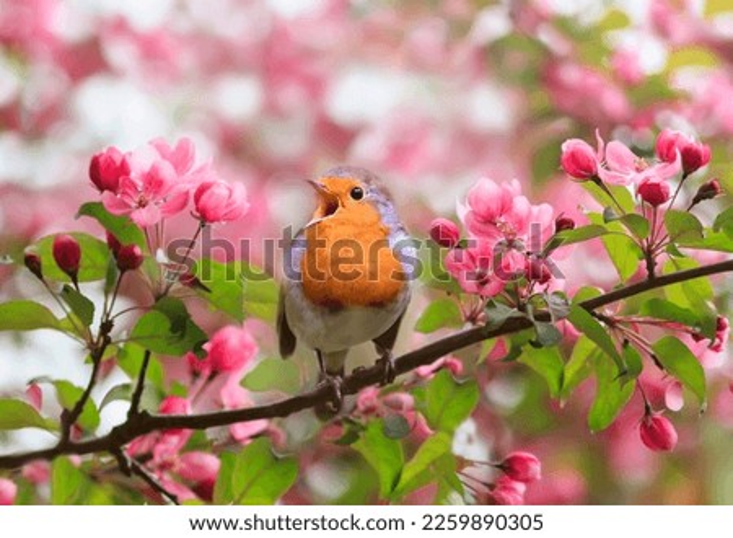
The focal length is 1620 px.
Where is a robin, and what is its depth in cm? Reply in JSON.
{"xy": [346, 277], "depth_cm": 80.5}
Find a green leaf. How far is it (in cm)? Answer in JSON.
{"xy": [608, 396], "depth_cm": 78.5}
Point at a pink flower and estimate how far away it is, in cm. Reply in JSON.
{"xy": [149, 194], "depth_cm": 73.2}
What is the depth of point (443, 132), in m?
1.109
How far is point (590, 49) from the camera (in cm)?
102.1
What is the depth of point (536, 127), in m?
1.032
